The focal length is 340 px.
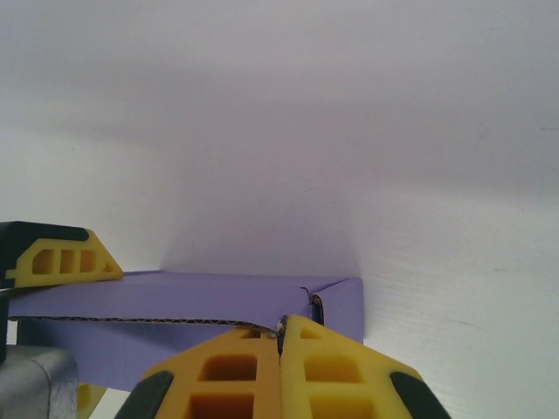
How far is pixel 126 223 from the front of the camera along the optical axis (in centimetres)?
27.4

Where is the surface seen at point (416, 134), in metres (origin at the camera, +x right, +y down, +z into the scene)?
(0.080, -0.044, 0.202)

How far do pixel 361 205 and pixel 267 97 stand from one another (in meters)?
0.098

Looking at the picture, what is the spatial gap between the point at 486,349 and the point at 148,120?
0.906ft

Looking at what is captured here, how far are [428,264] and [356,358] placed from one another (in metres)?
0.146

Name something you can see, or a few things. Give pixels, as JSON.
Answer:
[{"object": "box", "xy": [192, 298]}]

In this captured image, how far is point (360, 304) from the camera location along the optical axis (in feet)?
0.650

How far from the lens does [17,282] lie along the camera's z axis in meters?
0.146

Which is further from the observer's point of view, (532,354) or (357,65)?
(357,65)

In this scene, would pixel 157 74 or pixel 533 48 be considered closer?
pixel 533 48

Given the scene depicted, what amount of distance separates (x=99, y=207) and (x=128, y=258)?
53 mm

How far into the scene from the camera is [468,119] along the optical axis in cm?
19.2

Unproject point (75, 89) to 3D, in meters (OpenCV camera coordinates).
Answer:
(-0.181, -0.106, 0.297)

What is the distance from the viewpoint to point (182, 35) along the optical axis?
0.854 feet

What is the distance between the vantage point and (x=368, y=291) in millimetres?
209

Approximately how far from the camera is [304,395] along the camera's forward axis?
58 millimetres

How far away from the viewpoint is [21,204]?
0.317 m

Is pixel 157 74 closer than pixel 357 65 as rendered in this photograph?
No
